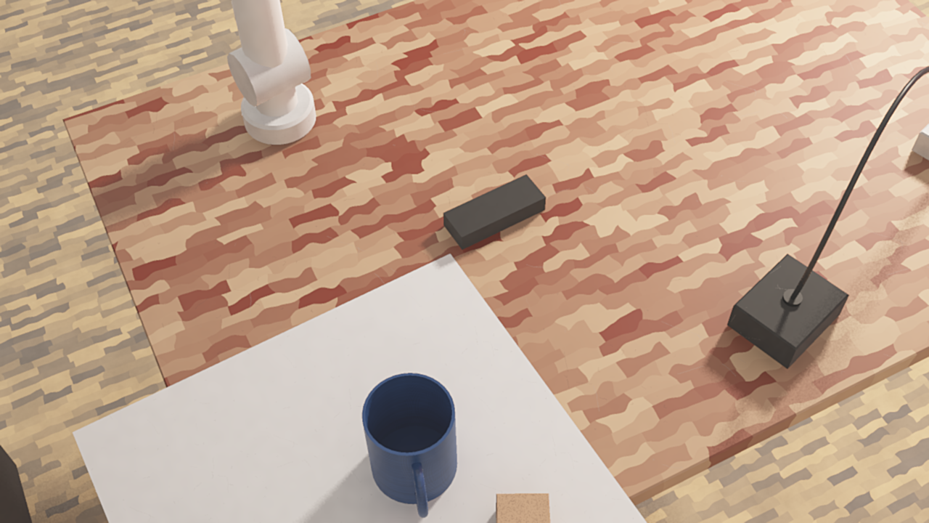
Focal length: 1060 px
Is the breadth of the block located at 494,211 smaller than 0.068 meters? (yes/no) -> Yes.
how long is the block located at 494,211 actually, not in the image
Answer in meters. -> Looks like 0.13 meters.
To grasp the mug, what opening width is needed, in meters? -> Around 0.09 meters, I'd say.
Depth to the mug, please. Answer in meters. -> Depth: 1.13 meters.
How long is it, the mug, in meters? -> I'd guess 0.14 meters.
